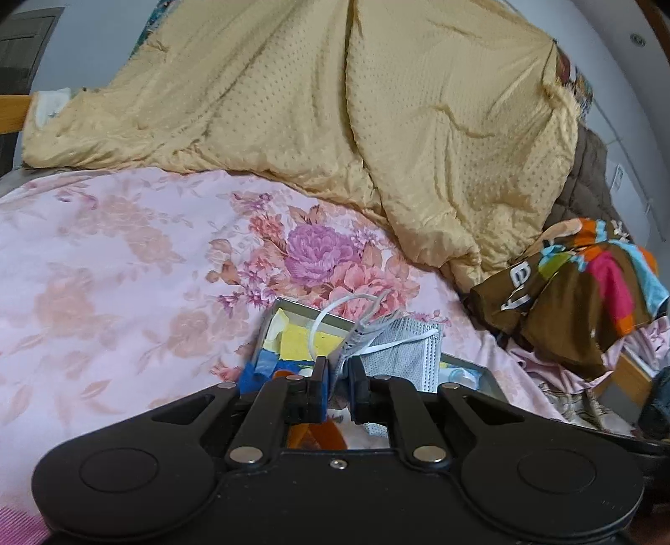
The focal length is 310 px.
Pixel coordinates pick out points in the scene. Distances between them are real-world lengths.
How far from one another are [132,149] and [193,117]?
166 millimetres

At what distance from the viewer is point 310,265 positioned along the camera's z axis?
1.574ft

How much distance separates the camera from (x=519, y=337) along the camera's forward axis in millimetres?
522

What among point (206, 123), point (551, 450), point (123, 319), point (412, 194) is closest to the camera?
point (551, 450)

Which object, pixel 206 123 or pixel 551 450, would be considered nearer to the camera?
pixel 551 450

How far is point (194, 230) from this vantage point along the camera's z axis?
370mm

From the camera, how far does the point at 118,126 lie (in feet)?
1.384

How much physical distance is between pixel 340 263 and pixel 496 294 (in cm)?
31.0

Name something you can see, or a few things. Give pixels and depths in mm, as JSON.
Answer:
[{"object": "pink floral sheet", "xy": [125, 250], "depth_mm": 262}, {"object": "metal tray", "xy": [293, 306], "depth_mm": 400}, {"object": "yellow quilt", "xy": [335, 104], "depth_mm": 637}, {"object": "brown multicoloured cloth", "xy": [586, 284], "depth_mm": 465}, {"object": "grey face mask", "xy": [402, 351], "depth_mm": 153}]

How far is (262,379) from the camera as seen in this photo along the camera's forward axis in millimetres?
264

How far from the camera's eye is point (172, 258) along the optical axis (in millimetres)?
317

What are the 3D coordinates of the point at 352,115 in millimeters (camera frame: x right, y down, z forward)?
(30, -398, 642)

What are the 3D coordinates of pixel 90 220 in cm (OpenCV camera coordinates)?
(-24.8, -6.9, 23.4)

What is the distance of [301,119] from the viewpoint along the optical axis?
57.7cm

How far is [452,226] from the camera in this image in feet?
1.885

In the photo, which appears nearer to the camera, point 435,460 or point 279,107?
point 435,460

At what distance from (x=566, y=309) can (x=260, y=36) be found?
91.5 centimetres

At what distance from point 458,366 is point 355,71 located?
0.703 meters
